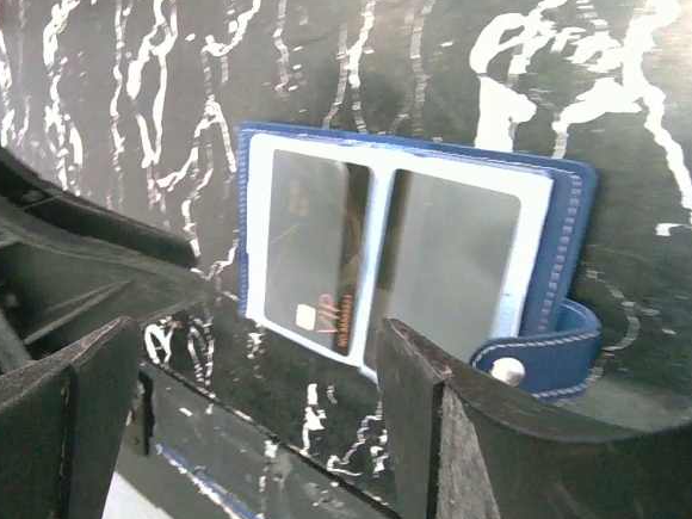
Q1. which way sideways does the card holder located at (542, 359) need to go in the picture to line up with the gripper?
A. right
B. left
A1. B.

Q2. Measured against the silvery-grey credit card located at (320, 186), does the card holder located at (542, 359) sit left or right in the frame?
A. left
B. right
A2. B.

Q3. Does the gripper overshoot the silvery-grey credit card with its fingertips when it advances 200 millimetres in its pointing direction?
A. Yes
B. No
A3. A.

